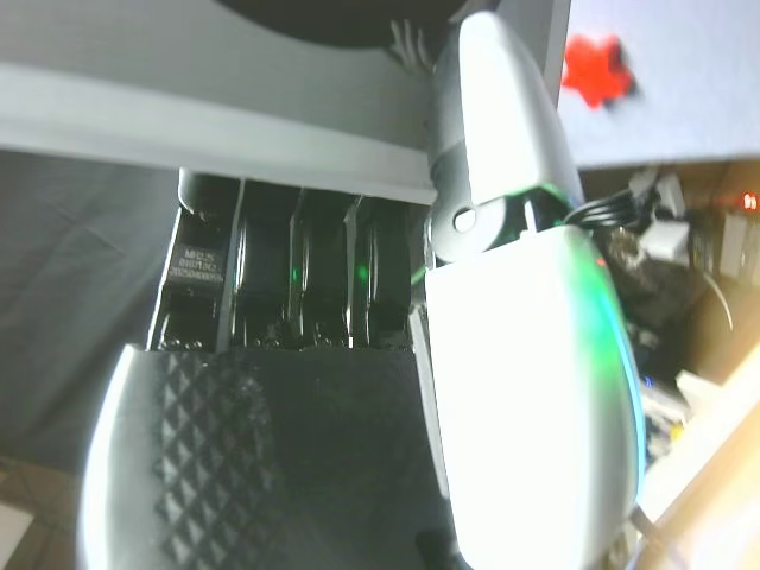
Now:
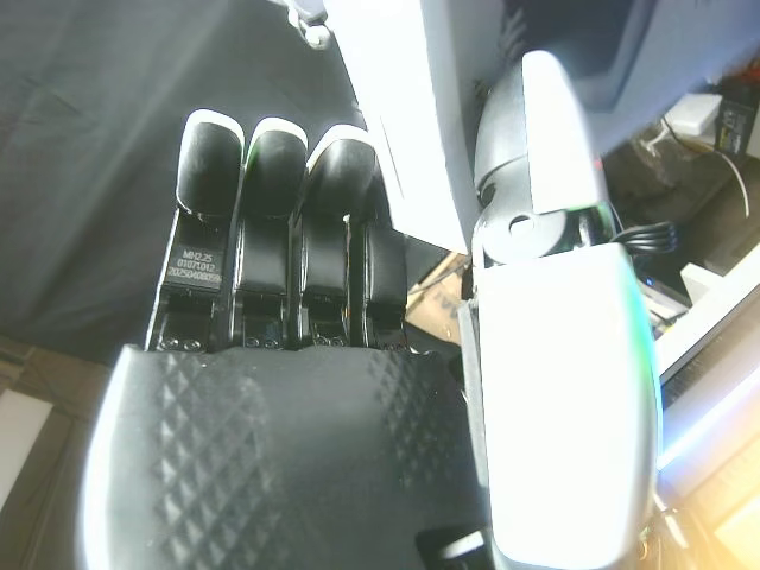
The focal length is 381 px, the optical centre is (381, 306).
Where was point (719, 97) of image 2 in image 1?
[686, 226]
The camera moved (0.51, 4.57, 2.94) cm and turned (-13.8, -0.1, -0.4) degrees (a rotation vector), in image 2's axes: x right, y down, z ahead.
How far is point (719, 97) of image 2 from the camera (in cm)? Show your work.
In image 1: (686, 226)
Lens distortion: too large to triangulate
Depth ≈ 56.0 cm
